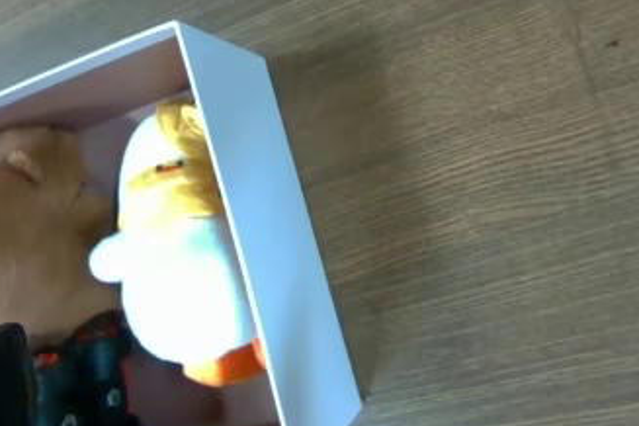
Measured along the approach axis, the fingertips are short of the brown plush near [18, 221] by 17.3 centimeters.
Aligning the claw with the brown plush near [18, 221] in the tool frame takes 15.6 centimeters left and 9.0 centimeters down.
